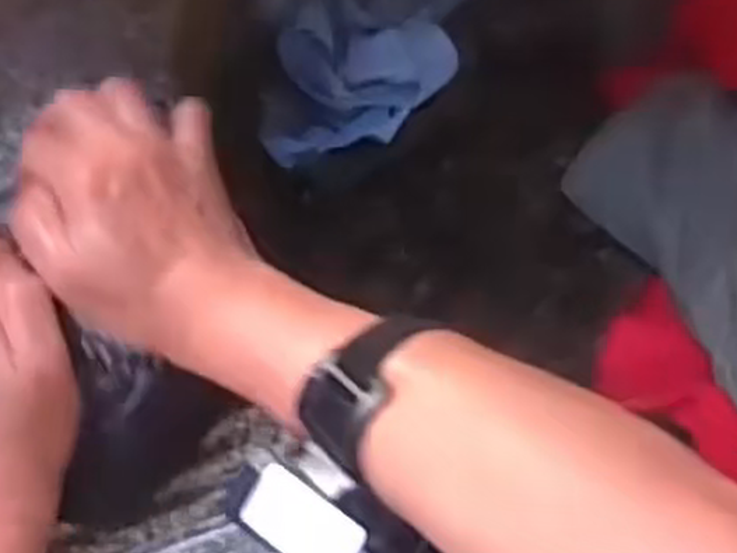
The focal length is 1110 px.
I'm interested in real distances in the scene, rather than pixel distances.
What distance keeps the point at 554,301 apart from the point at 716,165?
0.118 meters

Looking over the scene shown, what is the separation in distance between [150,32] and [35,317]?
17.5 centimetres

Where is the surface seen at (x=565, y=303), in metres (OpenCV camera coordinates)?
(0.115, 0.016, 0.649)

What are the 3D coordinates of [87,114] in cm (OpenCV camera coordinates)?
(-12.8, -7.3, 50.4)

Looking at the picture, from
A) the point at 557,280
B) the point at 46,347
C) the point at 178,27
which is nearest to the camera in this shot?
the point at 46,347

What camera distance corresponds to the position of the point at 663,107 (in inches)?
25.20

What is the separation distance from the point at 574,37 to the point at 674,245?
0.458ft

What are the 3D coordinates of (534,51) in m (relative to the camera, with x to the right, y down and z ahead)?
(0.096, -0.130, 0.648)

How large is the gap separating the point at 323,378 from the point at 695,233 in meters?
0.292

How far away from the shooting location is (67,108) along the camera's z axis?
1.663 feet

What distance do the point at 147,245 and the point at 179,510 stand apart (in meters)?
0.140

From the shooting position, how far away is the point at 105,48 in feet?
1.836

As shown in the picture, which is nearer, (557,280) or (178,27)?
(178,27)

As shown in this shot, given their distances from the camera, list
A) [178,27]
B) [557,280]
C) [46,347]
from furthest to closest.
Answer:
[557,280]
[178,27]
[46,347]

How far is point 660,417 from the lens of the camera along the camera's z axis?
639 mm

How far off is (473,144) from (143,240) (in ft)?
0.767

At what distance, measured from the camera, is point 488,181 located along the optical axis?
0.639 meters

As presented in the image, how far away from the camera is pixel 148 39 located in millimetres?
564

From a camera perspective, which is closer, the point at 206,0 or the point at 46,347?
the point at 46,347

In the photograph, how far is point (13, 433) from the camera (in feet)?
1.462

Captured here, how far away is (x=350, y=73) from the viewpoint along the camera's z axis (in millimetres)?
609

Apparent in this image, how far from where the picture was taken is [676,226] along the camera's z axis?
613mm
